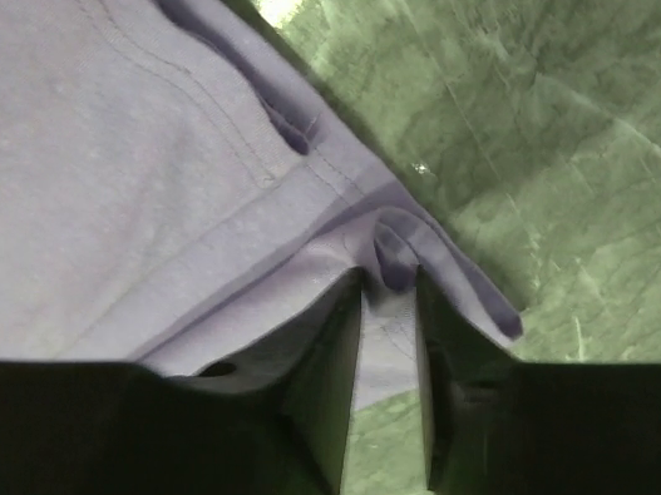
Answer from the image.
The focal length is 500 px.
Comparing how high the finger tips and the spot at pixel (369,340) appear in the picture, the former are higher.
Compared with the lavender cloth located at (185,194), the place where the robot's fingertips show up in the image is lower.
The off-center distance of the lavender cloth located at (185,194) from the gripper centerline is 0.068 m left.
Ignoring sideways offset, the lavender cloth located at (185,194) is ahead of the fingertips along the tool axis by 0.028 m.
